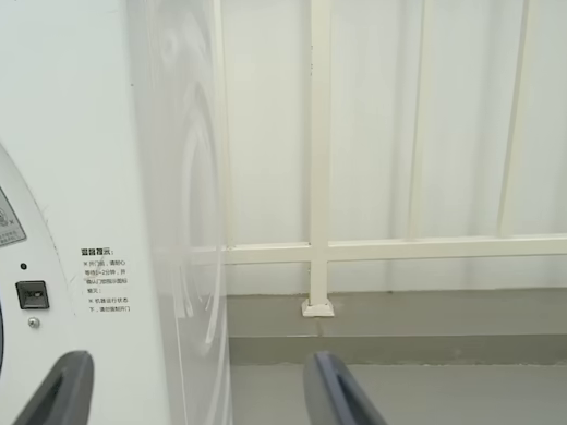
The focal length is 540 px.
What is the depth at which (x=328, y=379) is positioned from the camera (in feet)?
0.321

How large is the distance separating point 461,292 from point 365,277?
245 mm

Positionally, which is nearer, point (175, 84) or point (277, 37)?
point (175, 84)

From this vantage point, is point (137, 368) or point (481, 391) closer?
point (137, 368)

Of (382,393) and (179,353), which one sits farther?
(382,393)

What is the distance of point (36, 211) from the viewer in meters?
0.354

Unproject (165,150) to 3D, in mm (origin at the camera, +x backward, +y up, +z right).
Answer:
(-397, 45, -86)

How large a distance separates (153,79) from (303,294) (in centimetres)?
114.6

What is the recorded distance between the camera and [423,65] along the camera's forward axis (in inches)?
51.69

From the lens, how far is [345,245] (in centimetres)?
135.4

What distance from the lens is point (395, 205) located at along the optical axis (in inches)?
54.55

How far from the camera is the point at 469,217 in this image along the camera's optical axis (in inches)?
54.55

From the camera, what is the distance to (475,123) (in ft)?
4.428

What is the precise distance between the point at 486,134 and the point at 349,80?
33.1cm

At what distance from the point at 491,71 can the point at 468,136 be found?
0.138 metres

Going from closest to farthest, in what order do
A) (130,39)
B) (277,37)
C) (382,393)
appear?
(130,39) < (382,393) < (277,37)

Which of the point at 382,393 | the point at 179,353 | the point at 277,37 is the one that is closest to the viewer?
the point at 179,353

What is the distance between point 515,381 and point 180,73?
999 mm

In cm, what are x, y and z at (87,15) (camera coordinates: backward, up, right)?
(-31.6, 11.2, -11.2)

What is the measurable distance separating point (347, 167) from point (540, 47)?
450 mm

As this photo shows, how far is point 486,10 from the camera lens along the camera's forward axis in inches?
51.58

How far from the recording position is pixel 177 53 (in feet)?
1.512

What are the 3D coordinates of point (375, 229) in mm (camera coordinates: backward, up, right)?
(-1396, -47, 221)
